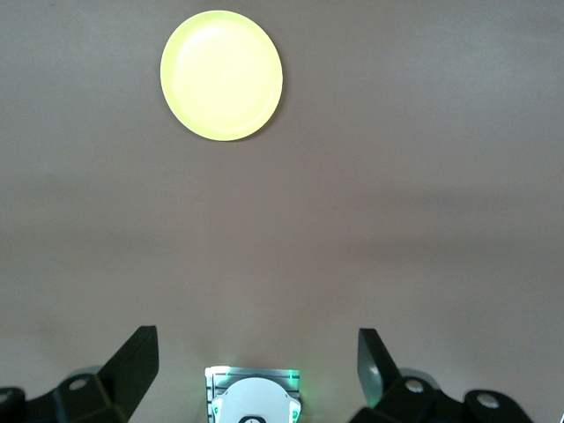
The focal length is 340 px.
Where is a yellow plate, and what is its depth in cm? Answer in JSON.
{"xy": [220, 75], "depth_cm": 52.7}
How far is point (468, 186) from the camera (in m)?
0.577
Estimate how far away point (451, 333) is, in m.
0.667
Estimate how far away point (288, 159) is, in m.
0.568
